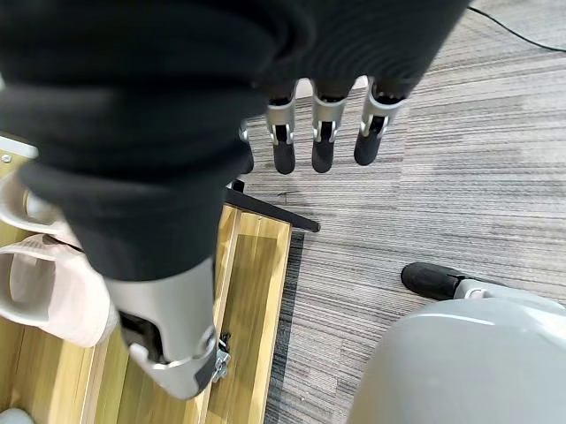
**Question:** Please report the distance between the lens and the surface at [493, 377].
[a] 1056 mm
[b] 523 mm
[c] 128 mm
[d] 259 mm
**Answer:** [c] 128 mm

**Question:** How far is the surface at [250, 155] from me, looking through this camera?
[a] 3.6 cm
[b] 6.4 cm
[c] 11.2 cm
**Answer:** [b] 6.4 cm

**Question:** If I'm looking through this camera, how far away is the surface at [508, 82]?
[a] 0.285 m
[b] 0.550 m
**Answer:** [b] 0.550 m

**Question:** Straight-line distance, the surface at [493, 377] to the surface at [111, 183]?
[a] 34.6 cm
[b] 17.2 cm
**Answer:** [b] 17.2 cm

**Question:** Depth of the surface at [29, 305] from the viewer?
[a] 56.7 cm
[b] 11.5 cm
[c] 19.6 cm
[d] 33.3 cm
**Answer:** [d] 33.3 cm

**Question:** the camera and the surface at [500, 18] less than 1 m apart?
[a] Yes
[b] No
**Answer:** [a] Yes

